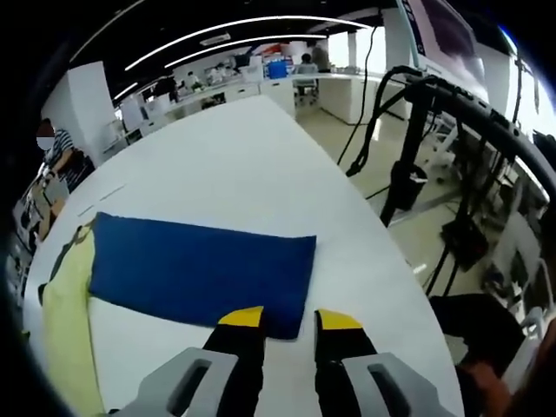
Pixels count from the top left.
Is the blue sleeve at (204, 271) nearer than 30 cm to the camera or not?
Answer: yes
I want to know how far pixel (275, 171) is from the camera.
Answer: 24.3 cm
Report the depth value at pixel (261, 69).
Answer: 154.8 cm
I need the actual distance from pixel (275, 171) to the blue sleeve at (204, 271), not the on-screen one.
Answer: 15.8 cm
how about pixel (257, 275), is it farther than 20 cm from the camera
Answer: no
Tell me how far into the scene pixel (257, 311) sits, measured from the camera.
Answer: 9.6 cm
